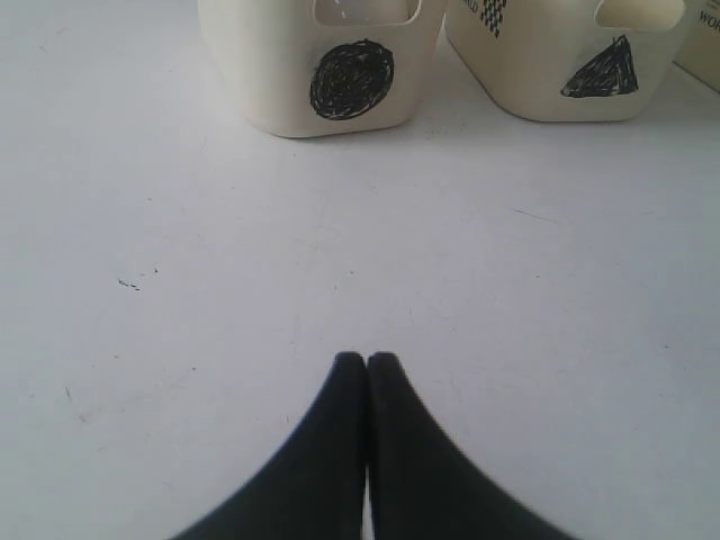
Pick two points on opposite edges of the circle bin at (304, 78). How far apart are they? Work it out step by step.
Real size ≈ 18.3 cm
Edge pixels: (219, 68), (426, 68)
Size in the image = 426 - 219 = 207 px
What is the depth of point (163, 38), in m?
0.589
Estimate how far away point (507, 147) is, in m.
0.515
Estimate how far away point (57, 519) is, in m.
0.226
